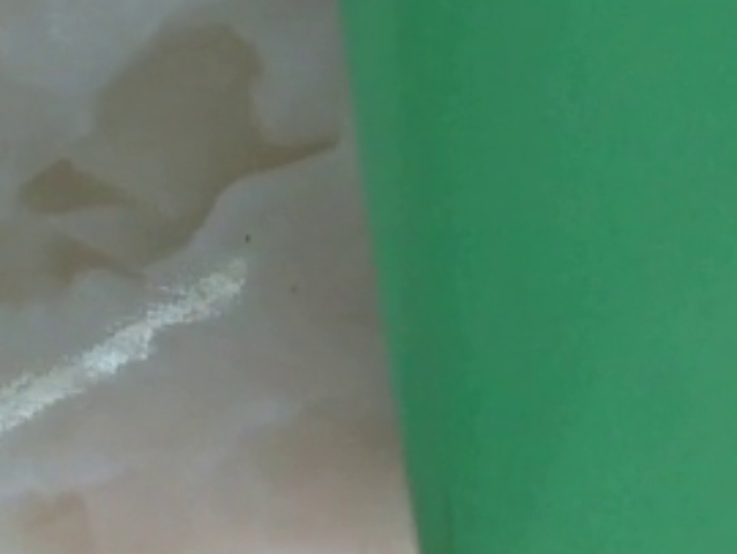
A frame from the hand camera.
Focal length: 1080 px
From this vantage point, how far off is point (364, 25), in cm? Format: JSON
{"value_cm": 15.7}
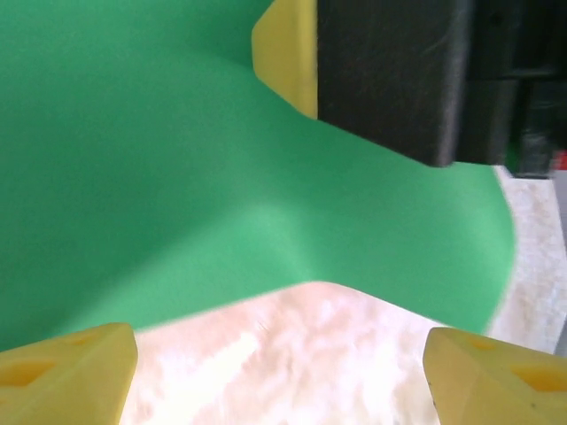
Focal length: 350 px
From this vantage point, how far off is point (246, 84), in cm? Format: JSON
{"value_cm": 13.9}
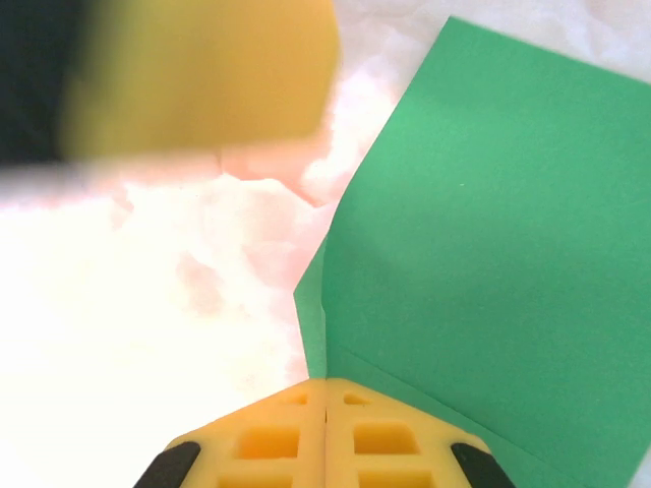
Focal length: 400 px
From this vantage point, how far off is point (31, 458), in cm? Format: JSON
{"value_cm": 13.5}
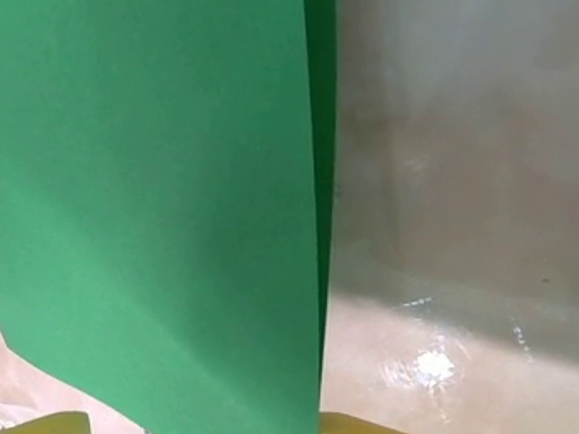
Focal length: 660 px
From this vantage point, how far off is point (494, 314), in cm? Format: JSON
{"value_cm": 10.2}
